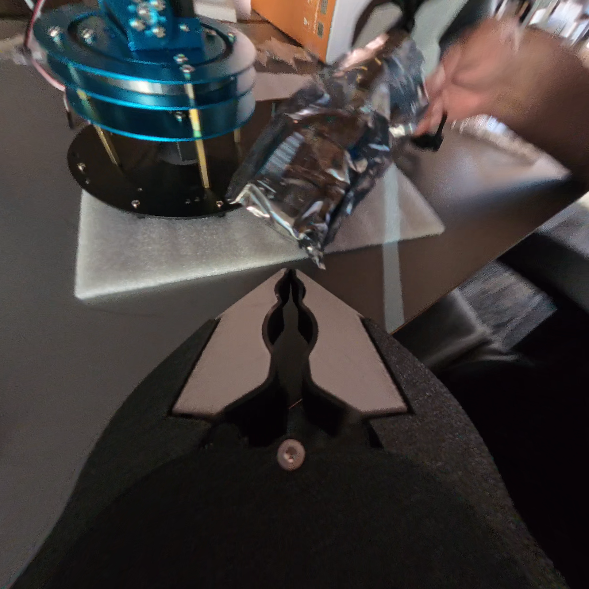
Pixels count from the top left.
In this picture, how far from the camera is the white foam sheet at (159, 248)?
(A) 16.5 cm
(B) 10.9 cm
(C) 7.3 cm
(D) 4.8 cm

(A) 16.5 cm

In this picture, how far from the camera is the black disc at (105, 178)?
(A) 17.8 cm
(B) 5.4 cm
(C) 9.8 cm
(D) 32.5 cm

(A) 17.8 cm

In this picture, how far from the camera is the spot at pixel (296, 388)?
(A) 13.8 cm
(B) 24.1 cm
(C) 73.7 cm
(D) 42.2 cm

(A) 13.8 cm

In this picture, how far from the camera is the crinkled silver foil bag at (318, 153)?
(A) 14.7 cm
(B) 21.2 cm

(A) 14.7 cm

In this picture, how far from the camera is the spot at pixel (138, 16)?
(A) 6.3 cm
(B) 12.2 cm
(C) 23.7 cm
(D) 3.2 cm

(B) 12.2 cm

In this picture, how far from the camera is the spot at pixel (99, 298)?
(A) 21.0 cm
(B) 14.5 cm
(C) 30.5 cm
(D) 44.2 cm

(B) 14.5 cm

